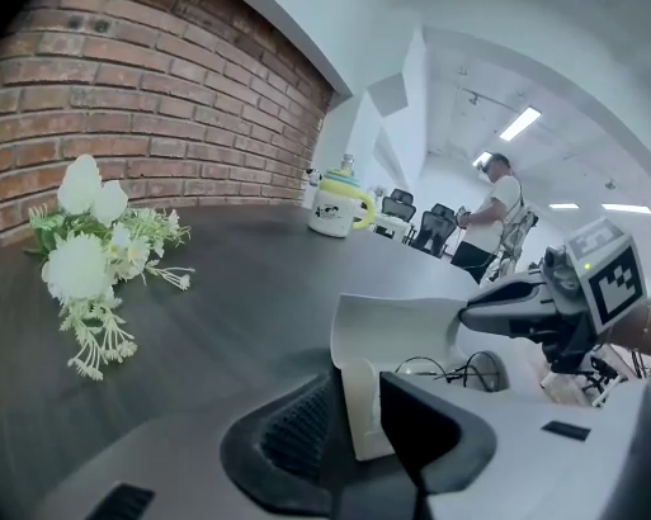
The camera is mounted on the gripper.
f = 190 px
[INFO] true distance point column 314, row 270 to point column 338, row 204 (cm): 24.4
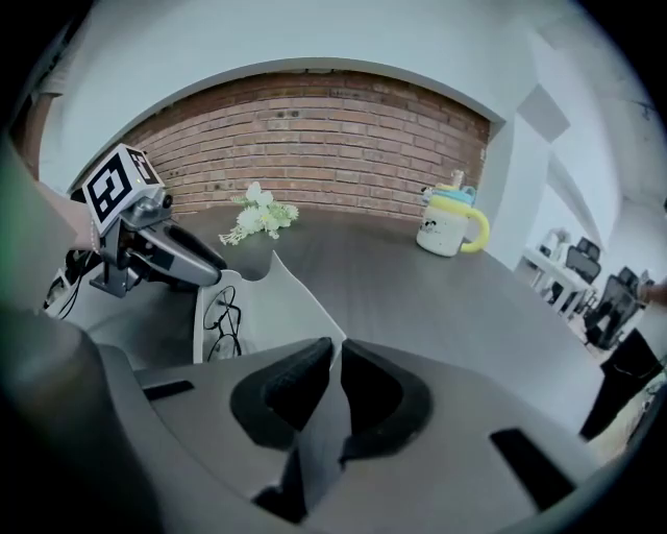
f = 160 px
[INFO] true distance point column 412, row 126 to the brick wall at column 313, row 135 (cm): 48.3
